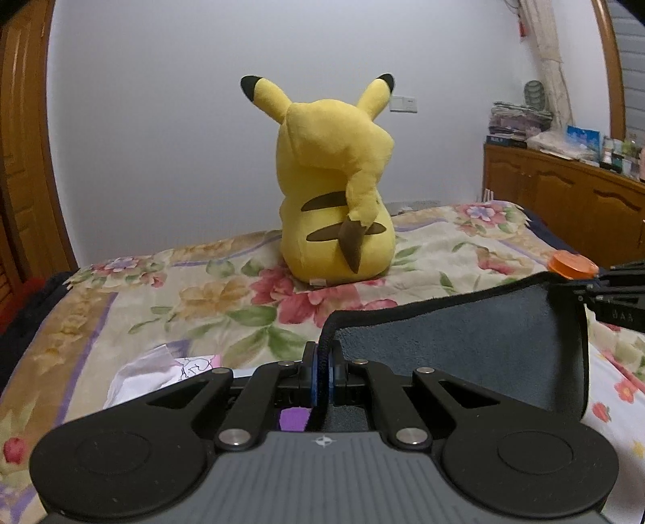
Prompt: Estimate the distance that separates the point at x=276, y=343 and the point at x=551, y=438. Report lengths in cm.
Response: 41.1 cm

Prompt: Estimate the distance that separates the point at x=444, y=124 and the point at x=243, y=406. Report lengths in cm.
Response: 183.0 cm

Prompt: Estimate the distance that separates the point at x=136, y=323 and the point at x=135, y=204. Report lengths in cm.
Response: 114.9 cm

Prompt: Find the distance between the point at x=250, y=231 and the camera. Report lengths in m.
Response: 1.508 m

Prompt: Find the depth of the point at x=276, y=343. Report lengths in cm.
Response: 43.5 cm

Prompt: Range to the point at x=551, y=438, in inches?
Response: 1.9 in

